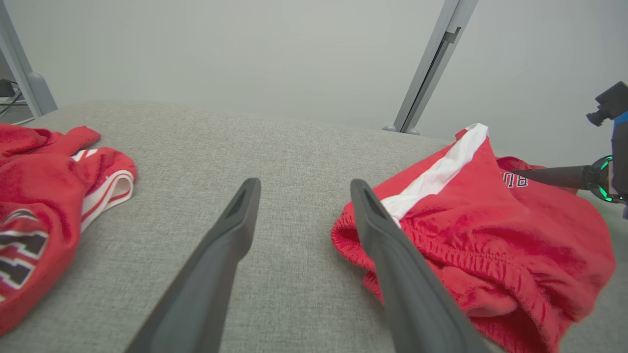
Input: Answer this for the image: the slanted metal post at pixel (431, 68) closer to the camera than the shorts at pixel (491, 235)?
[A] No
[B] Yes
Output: [A] No
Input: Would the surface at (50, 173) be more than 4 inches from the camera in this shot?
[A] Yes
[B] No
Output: [A] Yes
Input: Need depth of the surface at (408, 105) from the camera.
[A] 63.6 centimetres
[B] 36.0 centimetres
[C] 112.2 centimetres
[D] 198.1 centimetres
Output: [A] 63.6 centimetres
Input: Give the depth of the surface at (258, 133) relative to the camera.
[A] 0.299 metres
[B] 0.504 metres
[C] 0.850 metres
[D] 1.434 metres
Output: [A] 0.299 metres
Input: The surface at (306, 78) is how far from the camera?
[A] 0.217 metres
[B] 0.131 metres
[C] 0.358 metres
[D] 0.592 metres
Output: [D] 0.592 metres
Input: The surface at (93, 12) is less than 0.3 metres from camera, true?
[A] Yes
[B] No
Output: [B] No
